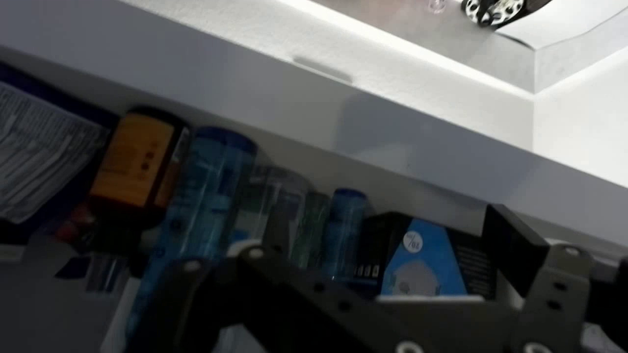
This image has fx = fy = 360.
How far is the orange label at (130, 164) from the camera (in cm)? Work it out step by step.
Physical size ≈ 5.8 cm
Edge pixels: (117, 200), (149, 116)
Size in pixels = √((149 − 117)² + (200 − 116)²) = 90 px
Depth = focal length × physical size / size in pixels = 360 × 5.8 / 90 = 23.2 cm
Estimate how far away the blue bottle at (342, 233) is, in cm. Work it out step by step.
Physical size ≈ 3.0 cm
Edge pixels: (325, 230), (358, 237)
Size in pixels = √((358 − 325)² + (237 − 230)²) = 34 px
Depth = focal length × physical size / size in pixels = 360 × 3.0 / 34 = 31.8 cm
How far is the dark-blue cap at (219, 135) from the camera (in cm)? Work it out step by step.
Physical size ≈ 4.3 cm
Edge pixels: (198, 129), (257, 147)
Size in pixels = √((257 − 198)² + (147 − 129)²) = 62 px
Depth = focal length × physical size / size in pixels = 360 × 4.3 / 62 = 25.0 cm
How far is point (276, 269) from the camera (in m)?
0.105
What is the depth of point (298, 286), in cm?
9.2
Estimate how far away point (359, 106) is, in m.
0.270
